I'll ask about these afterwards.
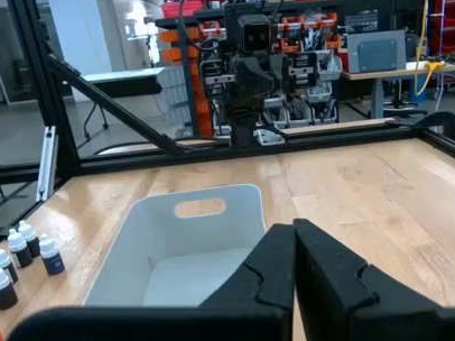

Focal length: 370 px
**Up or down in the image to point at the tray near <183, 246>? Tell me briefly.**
The answer is down.

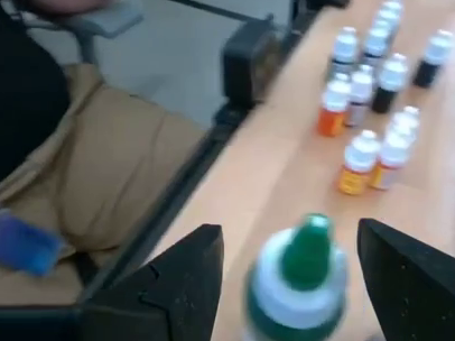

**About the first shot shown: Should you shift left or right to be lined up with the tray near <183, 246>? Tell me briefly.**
Left, no doubt.

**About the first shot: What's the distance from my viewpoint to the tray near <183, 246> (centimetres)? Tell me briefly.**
Approximately 42.6 centimeters.

